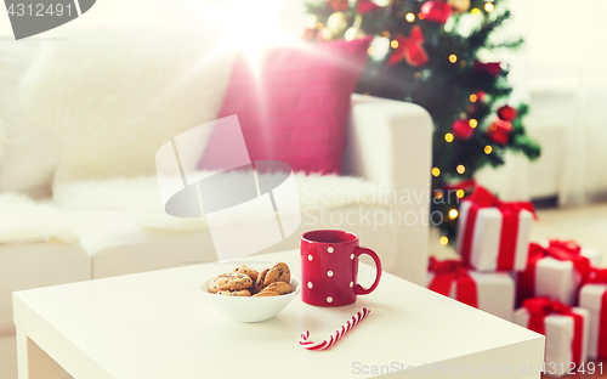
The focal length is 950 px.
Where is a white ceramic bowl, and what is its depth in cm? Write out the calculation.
Pixel: (250, 304)
Opposite edges: (209, 303), (298, 293)
Size in pixels = √((298 - 209)² + (303 - 293)²) = 90 px
Real size ≈ 14.9 cm
Depth = focal length × real size / size in pixels = 950 × 14.9 / 90 = 157.3 cm
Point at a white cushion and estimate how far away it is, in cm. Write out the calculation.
Pixel: (199, 247)
Opposite edges: (83, 244), (396, 230)
Size in pixels = √((396 - 83)² + (244 - 230)²) = 313 px
Real size ≈ 71.6 cm
Depth = focal length × real size / size in pixels = 950 × 71.6 / 313 = 217.3 cm
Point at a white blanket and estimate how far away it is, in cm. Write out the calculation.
Pixel: (155, 213)
Opposite edges: (56, 201), (386, 196)
Size in pixels = √((386 - 56)² + (201 - 196)²) = 330 px
Real size ≈ 82.0 cm
Depth = focal length × real size / size in pixels = 950 × 82.0 / 330 = 236.1 cm
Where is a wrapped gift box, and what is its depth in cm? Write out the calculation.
Pixel: (555, 271)
Opposite edges: (517, 288), (600, 250)
Size in pixels = √((600 - 517)² + (288 - 250)²) = 91 px
Real size ≈ 24.1 cm
Depth = focal length × real size / size in pixels = 950 × 24.1 / 91 = 251.6 cm
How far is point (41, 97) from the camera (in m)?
2.43
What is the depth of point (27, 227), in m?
2.06
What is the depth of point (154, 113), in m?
2.56
